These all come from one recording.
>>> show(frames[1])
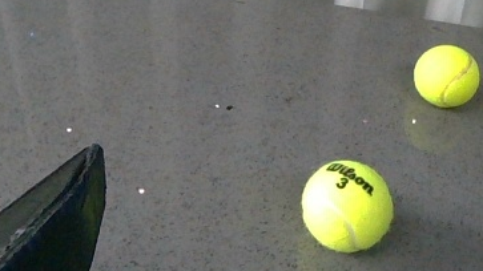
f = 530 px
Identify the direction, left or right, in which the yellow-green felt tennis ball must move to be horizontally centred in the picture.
left
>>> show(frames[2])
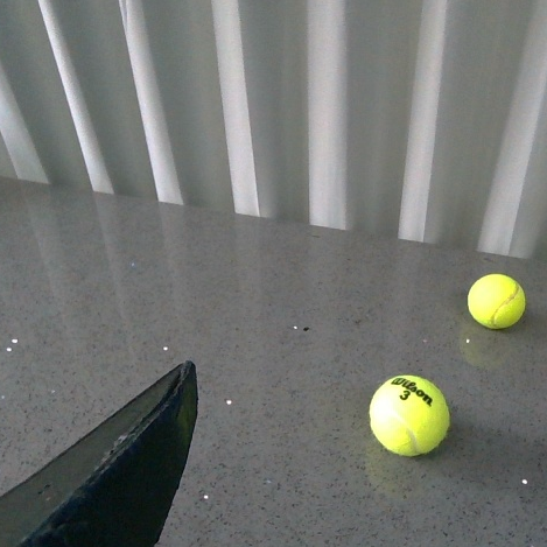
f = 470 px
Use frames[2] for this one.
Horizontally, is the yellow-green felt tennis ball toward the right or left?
right
